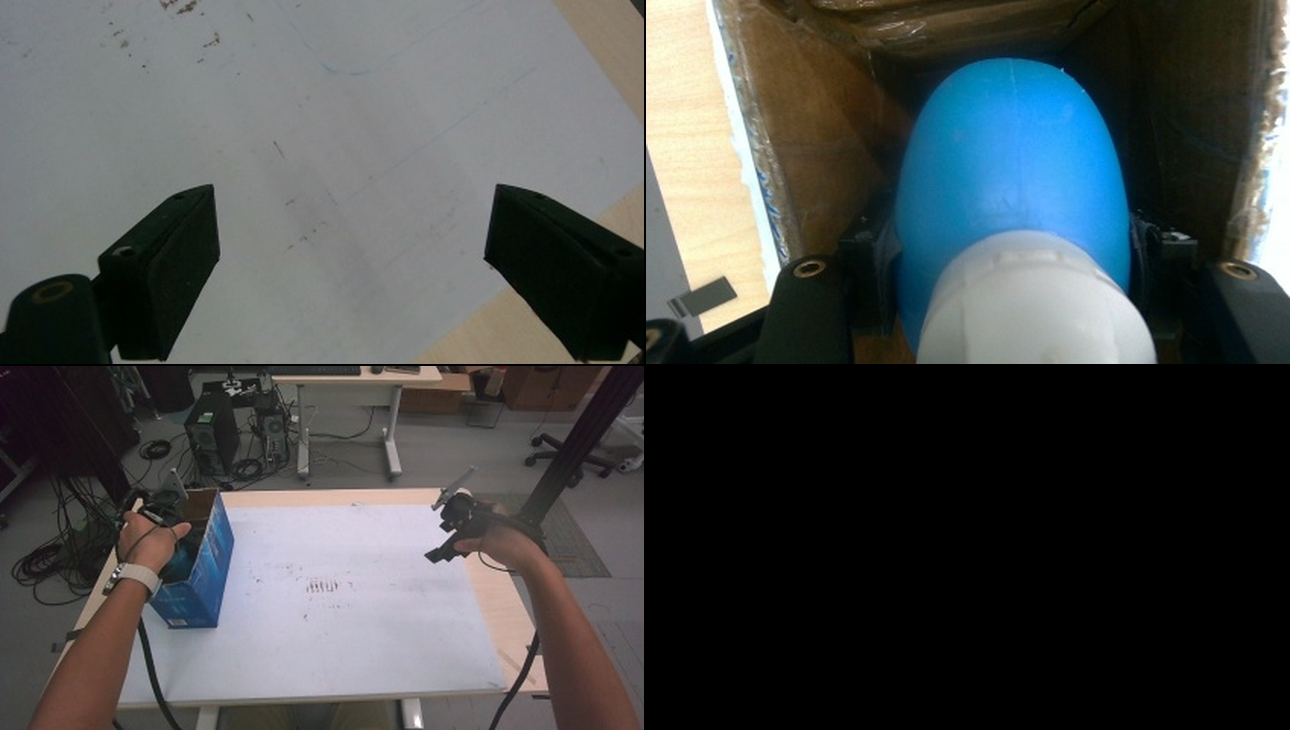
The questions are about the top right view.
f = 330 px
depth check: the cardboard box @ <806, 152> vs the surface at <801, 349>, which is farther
Ranking the cardboard box @ <806, 152> and the surface at <801, 349> by depth, the farther comes out as the cardboard box @ <806, 152>.
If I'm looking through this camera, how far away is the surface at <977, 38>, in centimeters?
Looking through the camera, the surface at <977, 38> is about 14.2 cm away.
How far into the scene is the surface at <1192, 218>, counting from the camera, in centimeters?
From the lens, the surface at <1192, 218> is about 6.9 cm away.
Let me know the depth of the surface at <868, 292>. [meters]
The camera is separated from the surface at <868, 292> by 0.077 m.
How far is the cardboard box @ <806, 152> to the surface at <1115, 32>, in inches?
From the cardboard box @ <806, 152> to the surface at <1115, 32> it is 4.3 in.
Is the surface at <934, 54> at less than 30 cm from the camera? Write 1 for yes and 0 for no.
1
